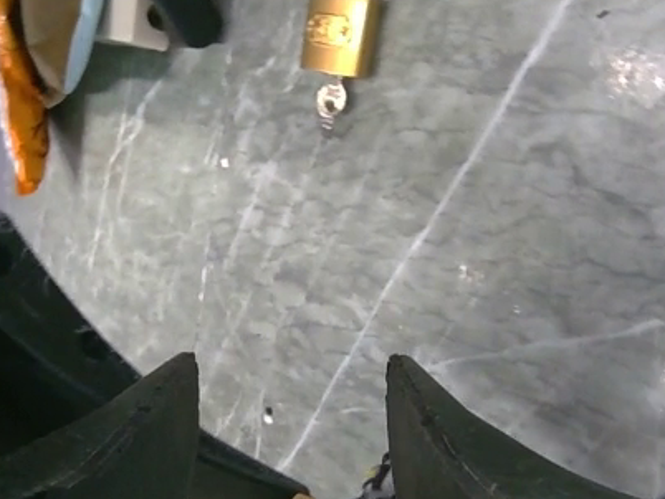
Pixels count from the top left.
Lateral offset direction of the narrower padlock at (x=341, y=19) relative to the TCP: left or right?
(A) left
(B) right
B
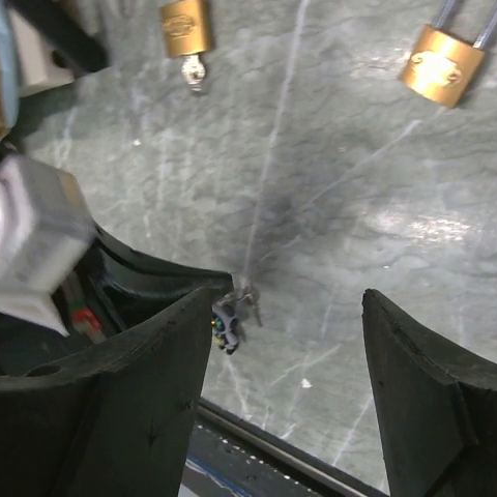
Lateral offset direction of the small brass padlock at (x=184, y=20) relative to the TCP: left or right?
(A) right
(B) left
B
